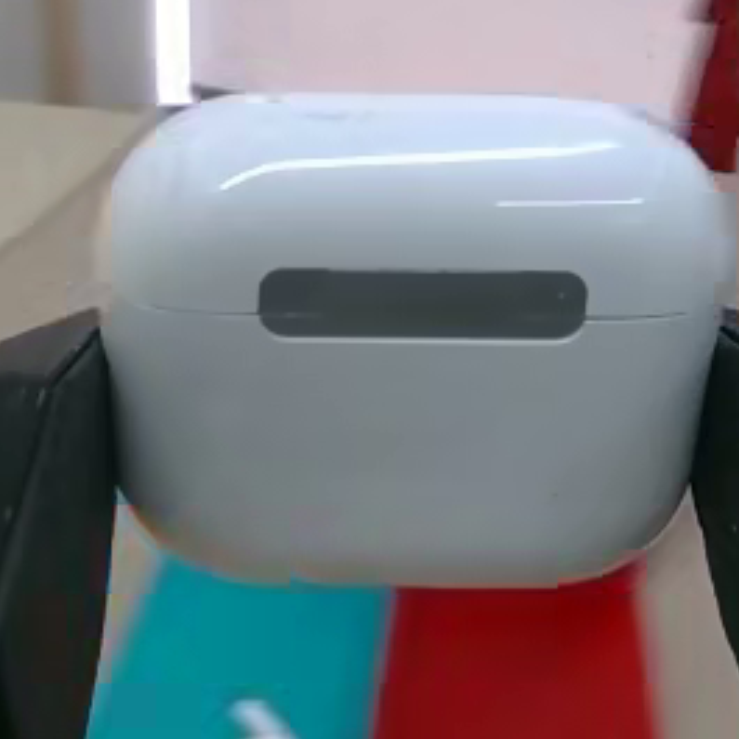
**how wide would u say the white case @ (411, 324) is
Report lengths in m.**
approx. 0.048 m

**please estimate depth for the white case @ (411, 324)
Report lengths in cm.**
approx. 8.5 cm

